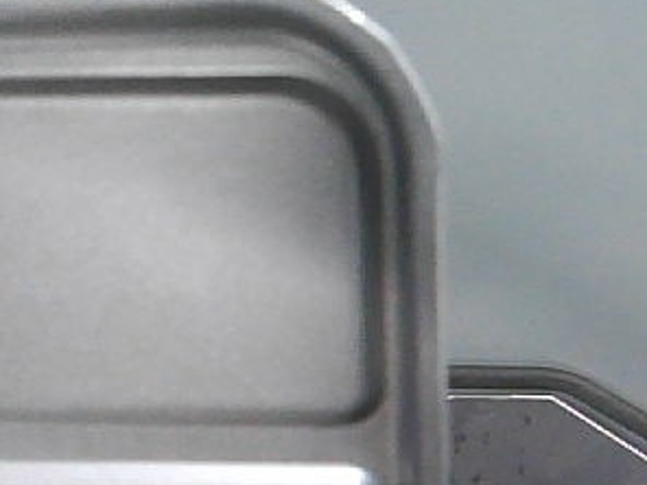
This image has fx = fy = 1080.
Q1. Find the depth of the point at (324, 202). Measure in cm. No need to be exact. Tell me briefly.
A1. It's 11 centimeters away.

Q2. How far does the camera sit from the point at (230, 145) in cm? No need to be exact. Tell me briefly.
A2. Around 11 centimeters.

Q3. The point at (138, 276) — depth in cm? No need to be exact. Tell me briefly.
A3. Around 12 centimeters.

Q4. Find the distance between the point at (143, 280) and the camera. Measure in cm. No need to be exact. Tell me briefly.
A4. I'd estimate 12 centimeters.

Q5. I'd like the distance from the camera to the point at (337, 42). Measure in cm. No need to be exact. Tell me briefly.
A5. It's 11 centimeters away.

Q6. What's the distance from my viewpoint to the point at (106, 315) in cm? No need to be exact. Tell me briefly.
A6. I'd say 12 centimeters.

